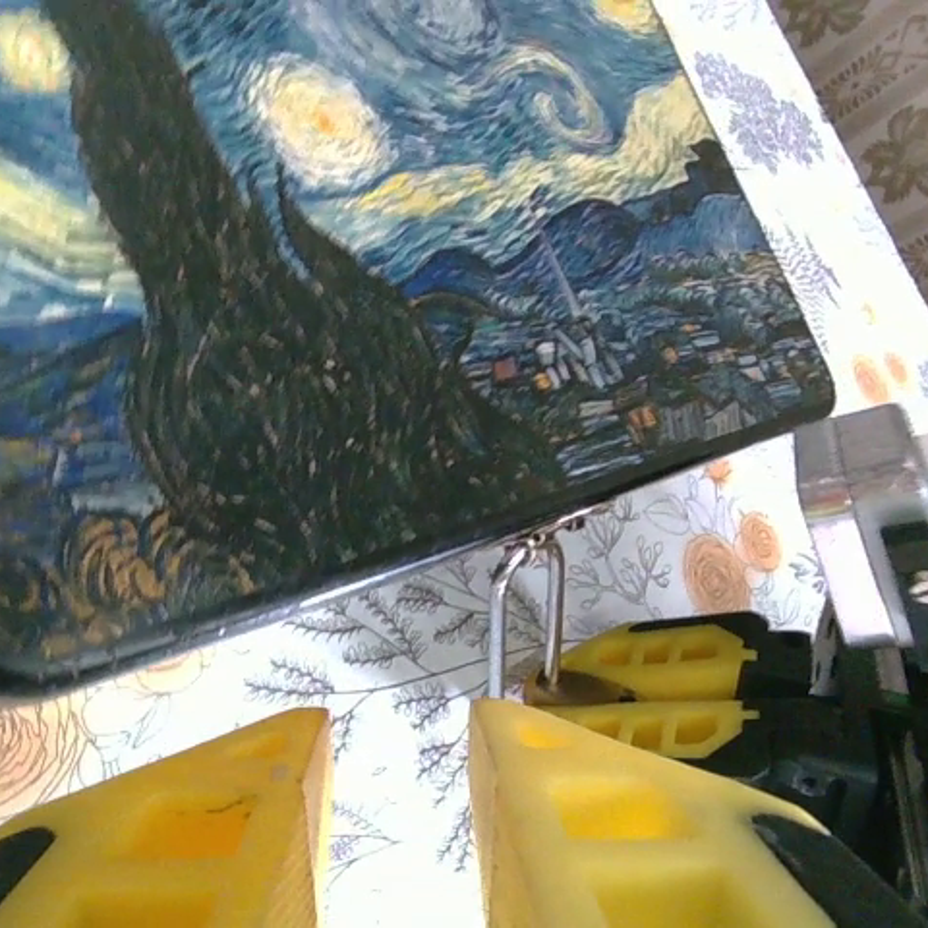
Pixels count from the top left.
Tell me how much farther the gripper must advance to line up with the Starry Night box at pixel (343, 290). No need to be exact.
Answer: Approximately 7 cm.
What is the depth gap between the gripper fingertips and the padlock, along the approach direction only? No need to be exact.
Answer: Approximately 10 cm.
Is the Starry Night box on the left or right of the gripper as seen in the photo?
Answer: Left.
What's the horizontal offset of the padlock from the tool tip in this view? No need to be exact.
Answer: Right: 5 cm.
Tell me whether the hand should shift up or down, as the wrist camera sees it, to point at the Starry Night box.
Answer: Up.
